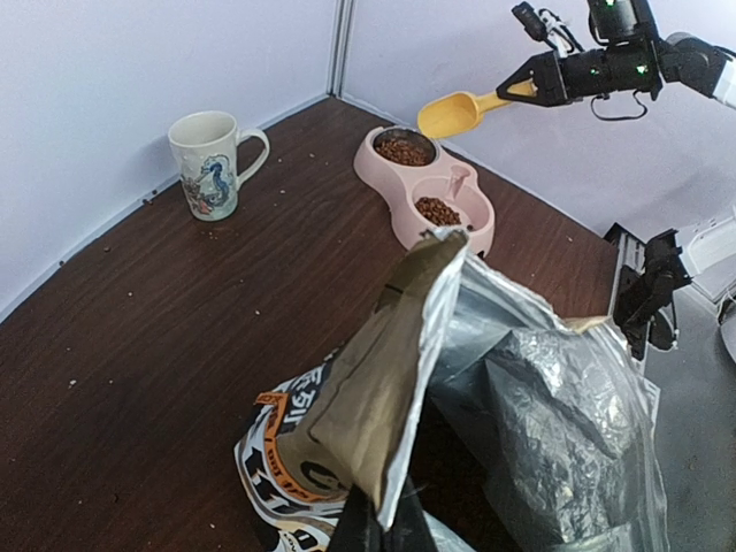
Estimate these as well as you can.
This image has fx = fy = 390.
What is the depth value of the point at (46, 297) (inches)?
15.9 inches
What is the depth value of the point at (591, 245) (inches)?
25.4 inches
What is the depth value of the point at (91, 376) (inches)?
14.2 inches
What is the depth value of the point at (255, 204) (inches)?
22.2 inches
